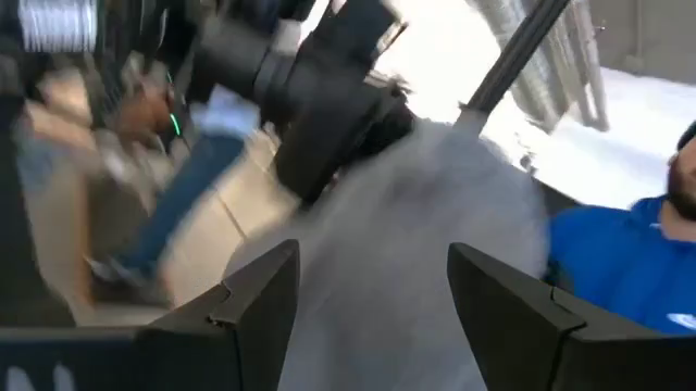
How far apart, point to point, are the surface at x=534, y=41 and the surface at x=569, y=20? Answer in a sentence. The direct distance between the surface at x=534, y=41 and the surface at x=569, y=20 works out to 2664 millimeters.
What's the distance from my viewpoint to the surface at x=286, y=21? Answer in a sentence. The camera is separated from the surface at x=286, y=21 by 245 millimeters.
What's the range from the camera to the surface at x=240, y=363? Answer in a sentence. From the viewpoint of this photo, the surface at x=240, y=363 is 60 millimeters away.
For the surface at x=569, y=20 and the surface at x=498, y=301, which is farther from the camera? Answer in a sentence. Of the surface at x=569, y=20 and the surface at x=498, y=301, the more remote from the camera is the surface at x=569, y=20.
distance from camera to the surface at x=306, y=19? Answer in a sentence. Seen from the camera, the surface at x=306, y=19 lies at a depth of 253 millimeters.
